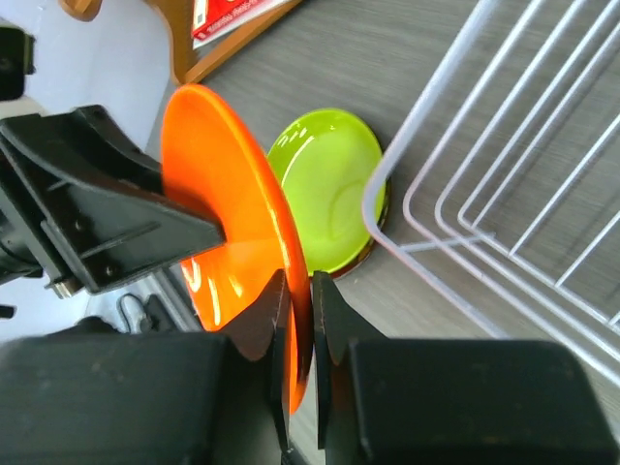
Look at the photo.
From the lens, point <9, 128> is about 179 millimeters away.
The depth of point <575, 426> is 29 millimeters.
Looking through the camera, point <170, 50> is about 509 millimeters away.
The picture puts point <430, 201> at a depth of 296 millimeters.
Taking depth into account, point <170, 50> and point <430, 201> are 418 millimeters apart.
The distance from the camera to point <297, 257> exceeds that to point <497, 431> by 81 millimeters.
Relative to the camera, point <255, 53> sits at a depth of 453 millimeters.
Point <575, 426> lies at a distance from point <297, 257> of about 84 millimeters.
